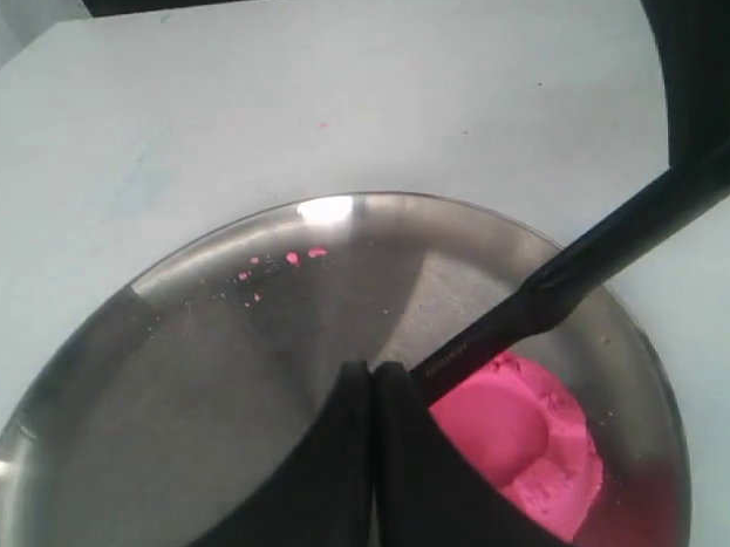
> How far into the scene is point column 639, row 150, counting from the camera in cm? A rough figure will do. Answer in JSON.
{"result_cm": 32}
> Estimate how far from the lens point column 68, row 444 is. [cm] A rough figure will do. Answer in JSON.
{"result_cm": 24}
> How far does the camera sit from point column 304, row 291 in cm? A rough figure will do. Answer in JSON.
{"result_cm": 29}
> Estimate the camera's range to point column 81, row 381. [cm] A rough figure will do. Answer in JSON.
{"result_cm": 26}
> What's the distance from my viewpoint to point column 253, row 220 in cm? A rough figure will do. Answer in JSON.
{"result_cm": 31}
